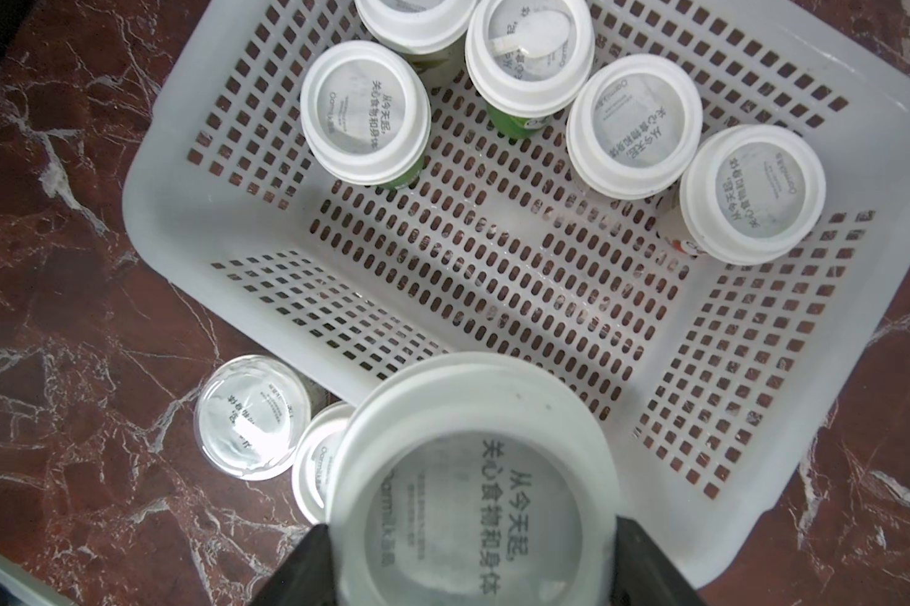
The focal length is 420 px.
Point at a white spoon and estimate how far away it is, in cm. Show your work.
Position in the image: (540, 34)
Endpoints: (496, 56), (569, 19)
Apparent size = sqrt((569 - 496)**2 + (56 - 19)**2) = 82 px
Physical size ~ 4.3 cm
Distance = focal length * physical size / apparent size = 420 * 4.3 / 82 = 22.0 cm
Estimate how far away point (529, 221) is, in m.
0.304
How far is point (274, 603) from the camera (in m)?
0.070
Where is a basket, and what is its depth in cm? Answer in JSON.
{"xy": [706, 356], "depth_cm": 26.5}
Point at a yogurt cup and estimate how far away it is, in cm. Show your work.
Position in the image: (363, 96)
Endpoints: (300, 105), (430, 122)
Apparent size = sqrt((430 - 300)**2 + (122 - 105)**2) = 131 px
Physical size ~ 6.9 cm
Distance = focal length * physical size / apparent size = 420 * 6.9 / 131 = 22.1 cm
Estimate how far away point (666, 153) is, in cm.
22.6
